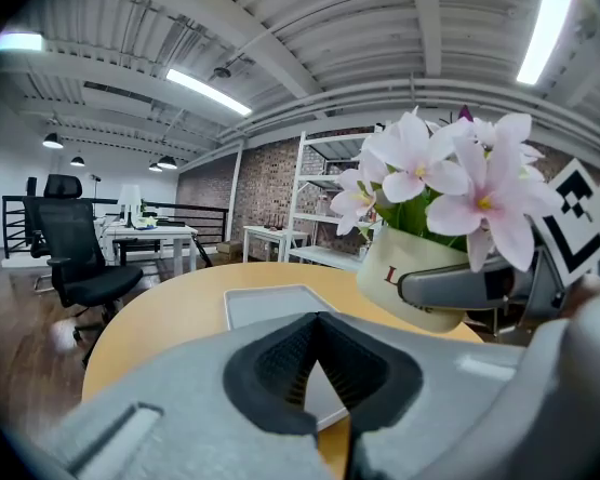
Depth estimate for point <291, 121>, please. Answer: 2.53 m, roughly.
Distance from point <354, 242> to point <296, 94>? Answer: I'd say 2.15 m.
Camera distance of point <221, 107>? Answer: Looks like 2.39 m.
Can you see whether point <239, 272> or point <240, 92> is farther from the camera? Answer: I think point <240, 92>.
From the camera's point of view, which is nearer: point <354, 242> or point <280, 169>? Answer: Point <354, 242>.
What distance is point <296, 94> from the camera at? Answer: The camera is 1.75 m from point <296, 94>.
